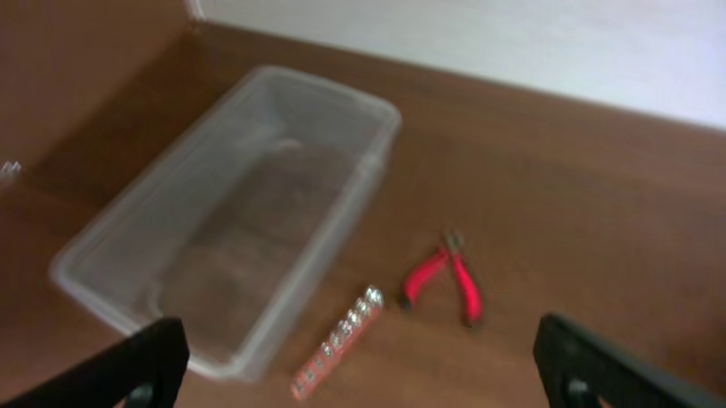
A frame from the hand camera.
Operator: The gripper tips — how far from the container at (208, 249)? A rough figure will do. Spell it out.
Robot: thirty-eight centimetres
